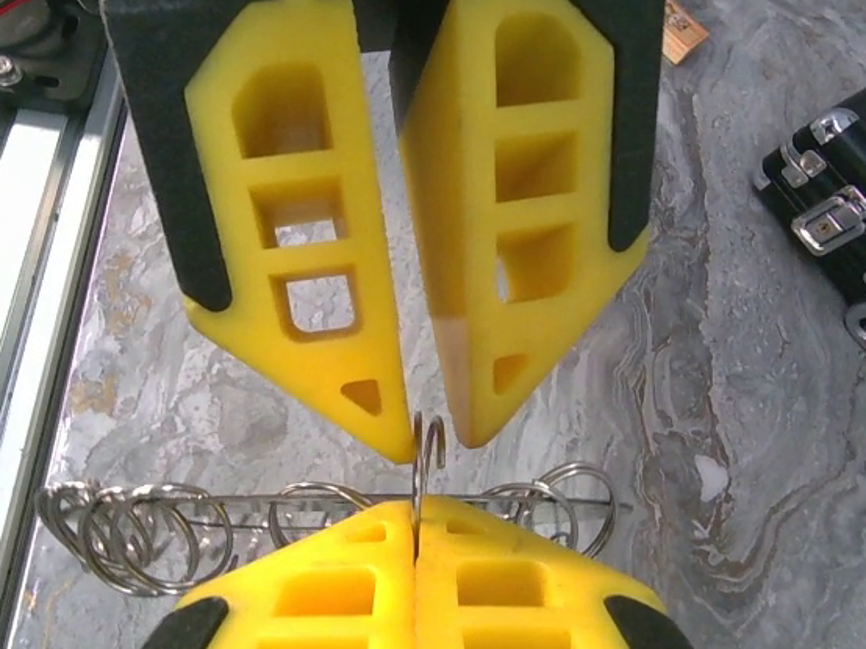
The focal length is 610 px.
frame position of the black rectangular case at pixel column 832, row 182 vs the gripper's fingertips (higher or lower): higher
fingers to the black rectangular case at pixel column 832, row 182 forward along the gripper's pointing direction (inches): 9.9
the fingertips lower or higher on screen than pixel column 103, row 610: higher
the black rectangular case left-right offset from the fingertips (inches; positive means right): +9.0
